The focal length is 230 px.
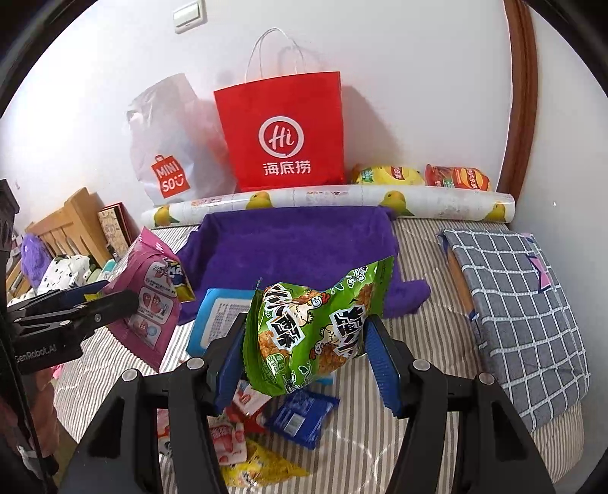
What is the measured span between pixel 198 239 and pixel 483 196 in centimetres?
55.8

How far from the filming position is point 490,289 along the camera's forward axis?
24.3 cm

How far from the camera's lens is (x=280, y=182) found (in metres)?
0.458

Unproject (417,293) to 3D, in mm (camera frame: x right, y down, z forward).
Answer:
(127, 40, 251)

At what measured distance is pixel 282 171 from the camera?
0.438 metres

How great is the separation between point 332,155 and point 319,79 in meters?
0.147

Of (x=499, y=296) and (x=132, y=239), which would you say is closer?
(x=499, y=296)

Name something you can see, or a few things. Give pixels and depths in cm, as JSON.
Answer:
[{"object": "blue packet", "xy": [300, 416], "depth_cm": 18.7}]

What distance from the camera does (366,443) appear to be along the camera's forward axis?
17.3 centimetres

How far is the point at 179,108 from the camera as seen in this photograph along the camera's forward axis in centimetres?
32.9

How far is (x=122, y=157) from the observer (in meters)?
0.524

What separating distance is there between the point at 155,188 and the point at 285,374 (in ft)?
1.798

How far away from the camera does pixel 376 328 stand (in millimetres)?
94

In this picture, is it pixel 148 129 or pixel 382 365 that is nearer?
pixel 382 365

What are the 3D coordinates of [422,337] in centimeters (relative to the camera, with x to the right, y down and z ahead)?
(14.0, 9.7, 25.4)

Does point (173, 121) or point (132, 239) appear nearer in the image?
point (173, 121)

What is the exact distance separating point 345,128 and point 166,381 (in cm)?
54.4

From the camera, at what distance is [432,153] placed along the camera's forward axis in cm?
47.5
